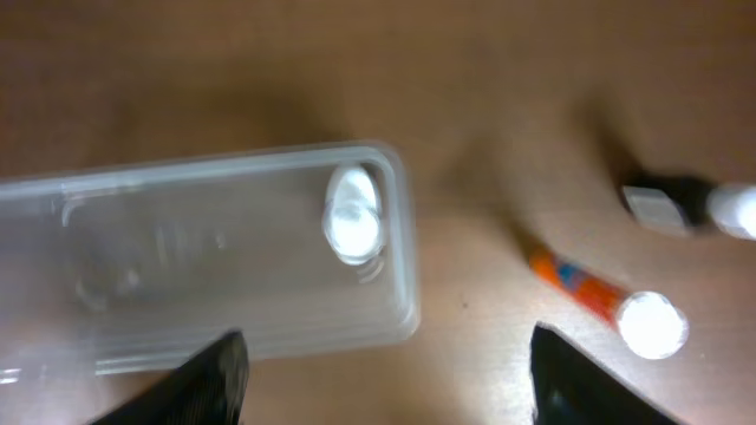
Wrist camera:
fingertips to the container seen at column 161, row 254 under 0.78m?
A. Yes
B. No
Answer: A
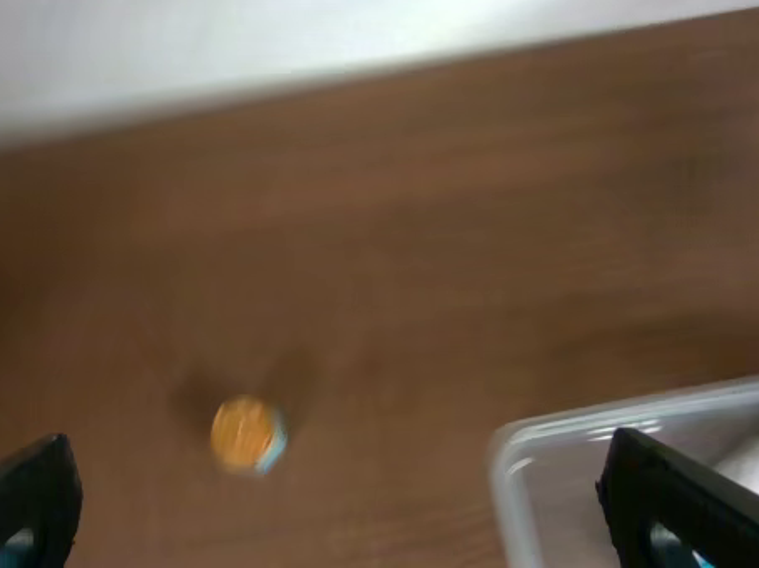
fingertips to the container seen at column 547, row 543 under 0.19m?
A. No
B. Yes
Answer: A
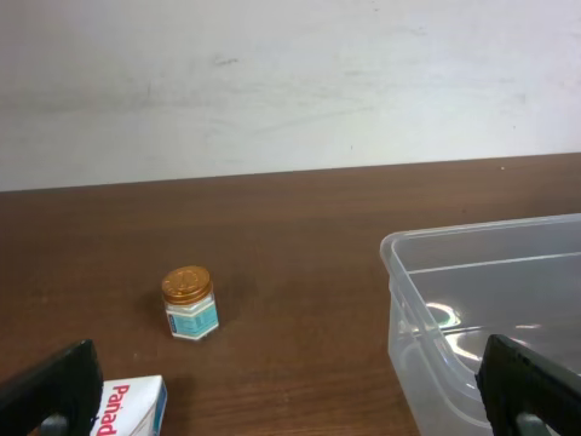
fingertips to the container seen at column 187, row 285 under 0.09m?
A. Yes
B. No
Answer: B
